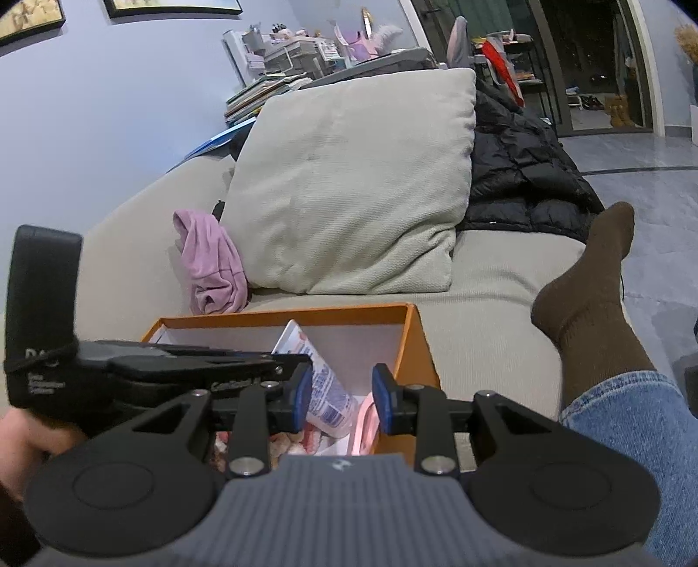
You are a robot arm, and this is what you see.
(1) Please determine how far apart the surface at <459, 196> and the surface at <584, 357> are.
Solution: 26.2 centimeters
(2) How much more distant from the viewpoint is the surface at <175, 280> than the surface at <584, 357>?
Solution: 31.2 centimeters
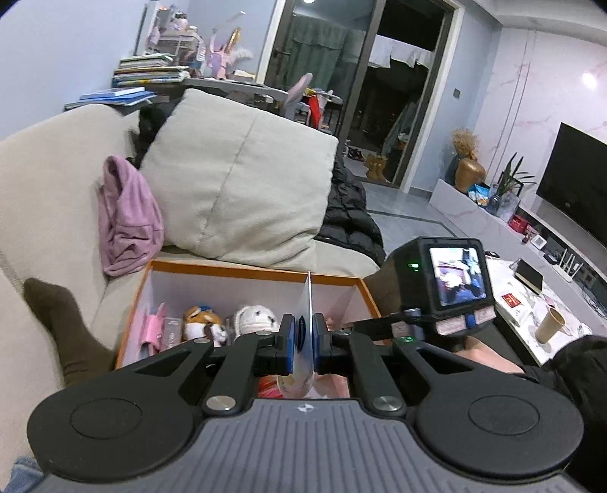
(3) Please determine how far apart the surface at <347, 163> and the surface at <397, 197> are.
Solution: 89.5 centimeters
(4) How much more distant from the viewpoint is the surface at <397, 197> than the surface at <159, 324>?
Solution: 233.8 centimeters
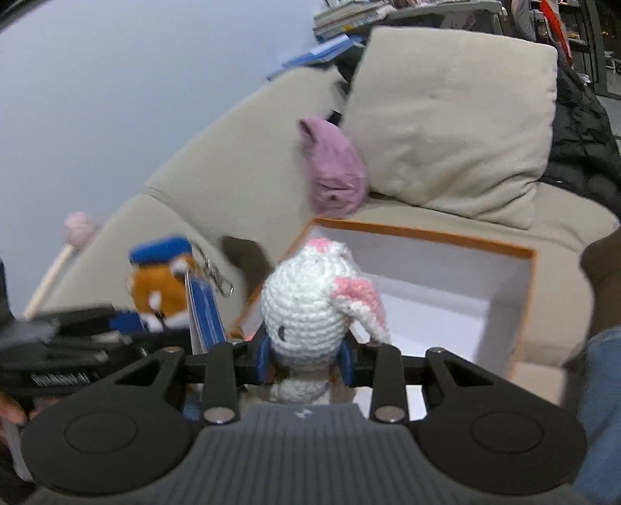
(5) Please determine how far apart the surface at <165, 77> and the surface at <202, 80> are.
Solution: 11.3 centimeters
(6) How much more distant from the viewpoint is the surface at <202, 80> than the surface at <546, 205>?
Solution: 27.5 centimeters
